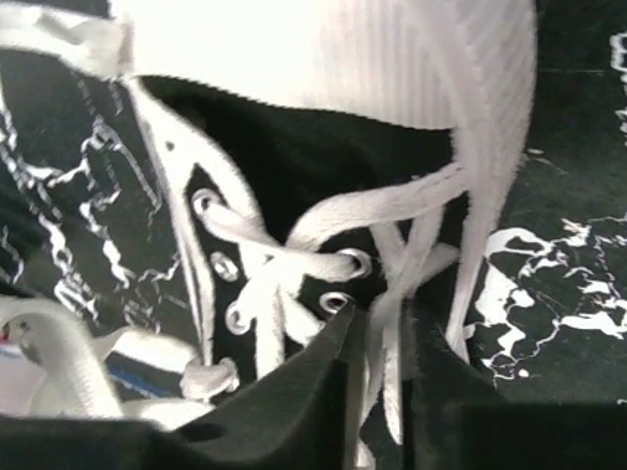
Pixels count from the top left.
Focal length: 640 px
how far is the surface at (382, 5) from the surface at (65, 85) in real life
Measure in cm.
Somewhere around 15.9 cm.

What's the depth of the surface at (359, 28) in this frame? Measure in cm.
10.4 cm.

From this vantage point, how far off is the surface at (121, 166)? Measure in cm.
25.0 cm, roughly.

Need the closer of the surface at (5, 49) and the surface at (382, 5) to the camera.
The surface at (382, 5), it seems.

